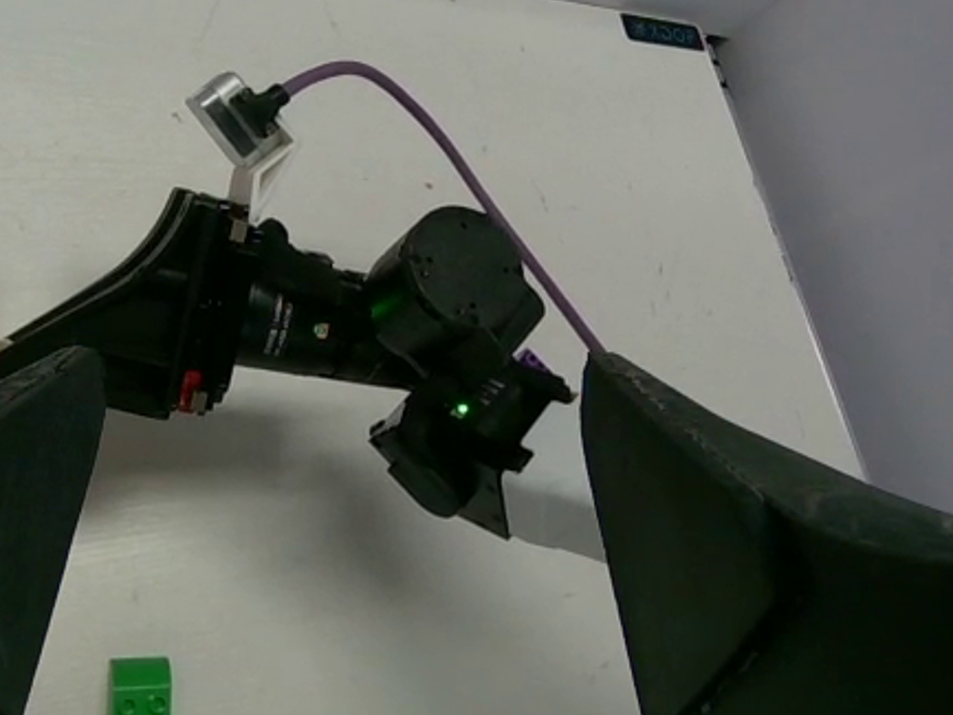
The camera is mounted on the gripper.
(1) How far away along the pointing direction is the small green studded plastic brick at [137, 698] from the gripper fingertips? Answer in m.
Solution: around 0.03 m
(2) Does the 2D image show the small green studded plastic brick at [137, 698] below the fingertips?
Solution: yes
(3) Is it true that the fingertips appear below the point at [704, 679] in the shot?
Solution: no
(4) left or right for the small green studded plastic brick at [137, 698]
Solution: left
